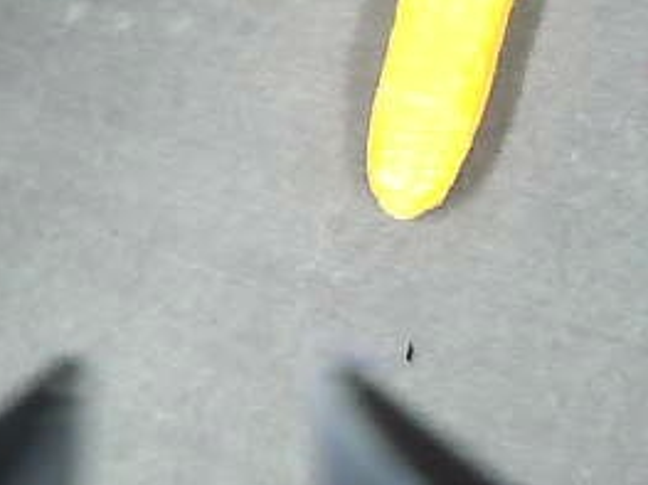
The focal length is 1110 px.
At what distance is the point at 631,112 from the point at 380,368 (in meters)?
0.122

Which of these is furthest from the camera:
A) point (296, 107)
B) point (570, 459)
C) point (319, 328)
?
point (296, 107)

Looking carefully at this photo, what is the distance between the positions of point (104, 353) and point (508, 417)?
13.9 cm

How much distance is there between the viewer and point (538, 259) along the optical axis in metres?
0.377

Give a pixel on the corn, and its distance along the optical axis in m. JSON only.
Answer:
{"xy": [449, 67], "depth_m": 0.372}

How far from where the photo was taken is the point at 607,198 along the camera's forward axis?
0.379m

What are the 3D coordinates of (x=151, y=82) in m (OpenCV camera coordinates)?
(-0.066, -0.062, 0.422)

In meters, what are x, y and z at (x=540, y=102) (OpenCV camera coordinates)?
(0.075, -0.049, 0.395)

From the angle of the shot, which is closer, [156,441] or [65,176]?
[156,441]

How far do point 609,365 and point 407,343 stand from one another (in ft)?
0.206

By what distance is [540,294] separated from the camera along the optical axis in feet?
1.224

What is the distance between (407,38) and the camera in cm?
37.8

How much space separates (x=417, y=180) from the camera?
36.9cm

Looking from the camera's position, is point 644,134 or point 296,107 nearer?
point 644,134

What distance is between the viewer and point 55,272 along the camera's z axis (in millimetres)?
404

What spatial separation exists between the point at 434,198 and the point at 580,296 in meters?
0.056

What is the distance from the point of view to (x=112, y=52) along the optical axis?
0.429 m

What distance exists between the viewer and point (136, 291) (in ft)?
1.300
